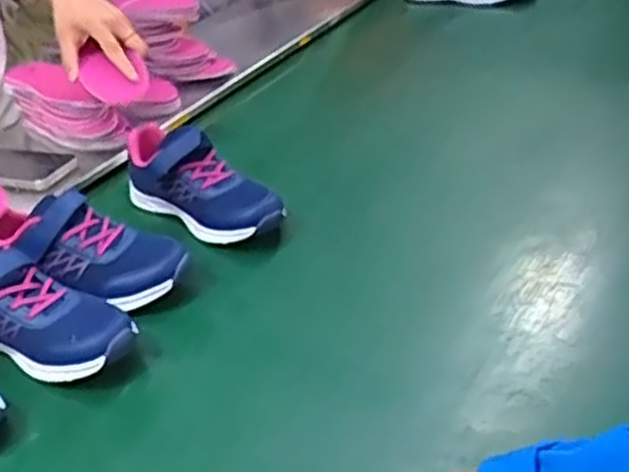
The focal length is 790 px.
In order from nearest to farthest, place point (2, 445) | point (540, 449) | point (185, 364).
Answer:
point (540, 449)
point (2, 445)
point (185, 364)

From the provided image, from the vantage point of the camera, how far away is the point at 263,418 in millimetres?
597

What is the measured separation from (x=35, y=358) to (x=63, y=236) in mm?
129

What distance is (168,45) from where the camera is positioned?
3.744 ft

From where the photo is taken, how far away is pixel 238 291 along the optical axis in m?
0.724

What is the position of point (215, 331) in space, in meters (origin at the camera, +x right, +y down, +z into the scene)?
(-0.087, 0.083, 0.675)

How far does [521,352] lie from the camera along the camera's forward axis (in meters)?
0.625

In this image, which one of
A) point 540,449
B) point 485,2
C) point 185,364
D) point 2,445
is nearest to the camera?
point 540,449

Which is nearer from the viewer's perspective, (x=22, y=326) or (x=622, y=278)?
(x=22, y=326)

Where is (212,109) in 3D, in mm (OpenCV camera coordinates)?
(-156, -190, 1196)

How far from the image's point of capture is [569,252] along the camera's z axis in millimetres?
745

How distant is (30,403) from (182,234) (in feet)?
0.952

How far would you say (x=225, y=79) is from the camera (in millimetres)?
1159

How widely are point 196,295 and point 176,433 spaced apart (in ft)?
0.521

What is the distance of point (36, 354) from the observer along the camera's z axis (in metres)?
0.637

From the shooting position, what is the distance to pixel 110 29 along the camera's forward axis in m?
0.910

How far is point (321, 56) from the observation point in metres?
1.197

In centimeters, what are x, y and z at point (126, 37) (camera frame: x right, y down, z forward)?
(-22.0, -23.2, 92.2)

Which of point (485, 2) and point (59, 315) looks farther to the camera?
point (485, 2)

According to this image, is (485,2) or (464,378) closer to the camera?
(464,378)

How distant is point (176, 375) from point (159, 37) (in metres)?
0.681

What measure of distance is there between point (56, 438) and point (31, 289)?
0.133m

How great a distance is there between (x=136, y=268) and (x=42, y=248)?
0.297 feet
